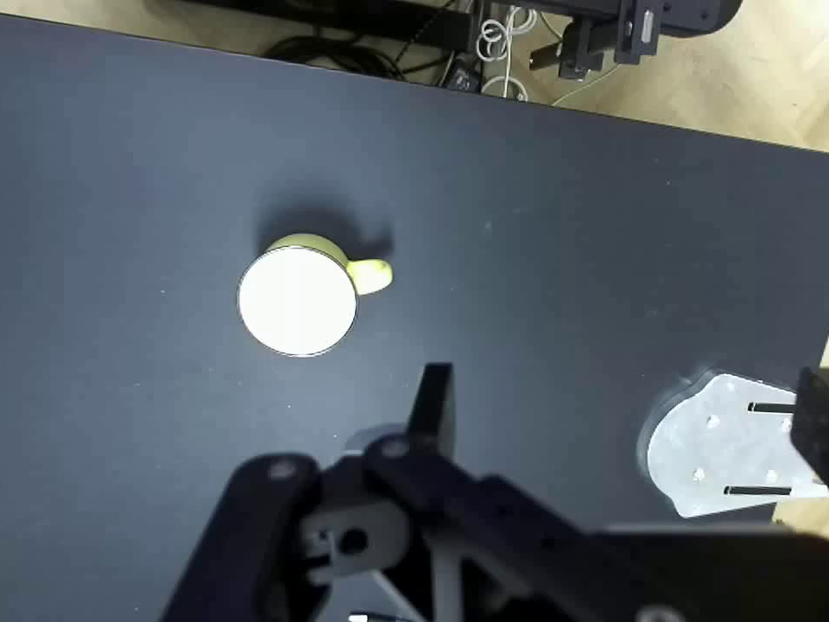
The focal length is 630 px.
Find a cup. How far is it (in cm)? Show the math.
Position in the image: (300, 288)
Endpoints: (265, 252), (351, 326)
Span in the image = sqrt((351 - 265)^2 + (326 - 252)^2) = 113 px
Physical span ≈ 9.0 cm
Depth = focal length * physical span / span in the image = 630 * 9.0 / 113 = 50.2 cm
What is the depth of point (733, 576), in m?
0.087
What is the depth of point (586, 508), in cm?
76.8
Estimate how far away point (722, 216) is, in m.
0.682
